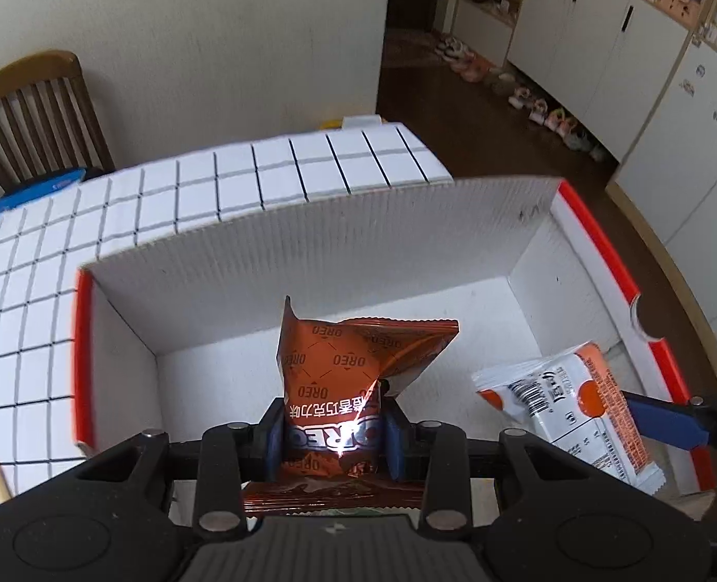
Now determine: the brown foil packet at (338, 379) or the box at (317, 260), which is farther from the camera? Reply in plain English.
It would be the box.
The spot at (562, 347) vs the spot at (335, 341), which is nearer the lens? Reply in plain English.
Going with the spot at (335, 341).
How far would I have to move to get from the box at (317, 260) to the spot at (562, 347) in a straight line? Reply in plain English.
I get 17.1 cm.
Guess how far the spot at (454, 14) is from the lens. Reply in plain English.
About 211.5 cm.
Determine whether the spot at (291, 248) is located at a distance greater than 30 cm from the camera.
no
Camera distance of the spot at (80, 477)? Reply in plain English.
Its depth is about 5.9 cm.
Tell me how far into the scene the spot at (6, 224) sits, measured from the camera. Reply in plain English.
Close to 28.3 cm.
